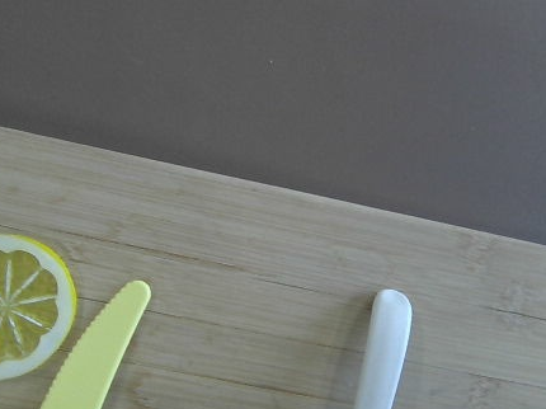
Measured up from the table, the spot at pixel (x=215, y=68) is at 0.0 centimetres.
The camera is 27.3 centimetres above the table.
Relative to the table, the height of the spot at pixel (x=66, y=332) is 1.8 centimetres.
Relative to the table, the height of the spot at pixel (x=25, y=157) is 1.6 centimetres.
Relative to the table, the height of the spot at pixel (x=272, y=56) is 0.0 centimetres.
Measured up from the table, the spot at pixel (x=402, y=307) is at 2.2 centimetres.
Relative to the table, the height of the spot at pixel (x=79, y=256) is 1.5 centimetres.
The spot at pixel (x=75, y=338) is 1.7 centimetres above the table.
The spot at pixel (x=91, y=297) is 1.5 centimetres above the table.
